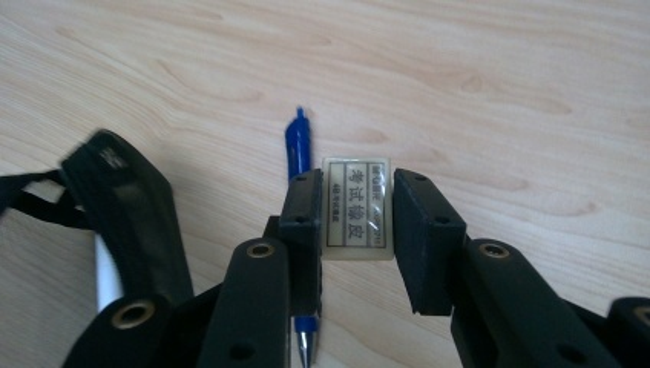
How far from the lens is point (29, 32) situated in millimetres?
295

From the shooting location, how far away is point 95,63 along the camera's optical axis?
0.269 meters

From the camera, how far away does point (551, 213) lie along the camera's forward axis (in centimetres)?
17.7

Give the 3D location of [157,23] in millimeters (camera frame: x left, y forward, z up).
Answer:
(141, 279, 136)

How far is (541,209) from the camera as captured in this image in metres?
0.178

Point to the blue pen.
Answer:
(301,167)

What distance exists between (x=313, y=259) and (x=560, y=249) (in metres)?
0.153

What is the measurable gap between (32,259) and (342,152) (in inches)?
7.94

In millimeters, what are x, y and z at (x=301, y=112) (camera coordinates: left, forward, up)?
(14, 214, 46)

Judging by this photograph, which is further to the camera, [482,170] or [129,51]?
[129,51]

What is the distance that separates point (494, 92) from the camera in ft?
0.695

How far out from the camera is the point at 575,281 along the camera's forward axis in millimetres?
162

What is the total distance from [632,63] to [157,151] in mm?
312

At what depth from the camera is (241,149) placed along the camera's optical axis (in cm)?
21.7

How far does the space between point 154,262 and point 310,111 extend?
0.134 meters

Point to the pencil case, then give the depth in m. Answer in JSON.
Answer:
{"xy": [126, 207], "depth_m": 0.136}

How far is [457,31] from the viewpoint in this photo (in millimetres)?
236

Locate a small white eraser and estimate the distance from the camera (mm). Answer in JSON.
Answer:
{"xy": [356, 209], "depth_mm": 105}

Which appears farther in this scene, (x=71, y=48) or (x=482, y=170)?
(x=71, y=48)
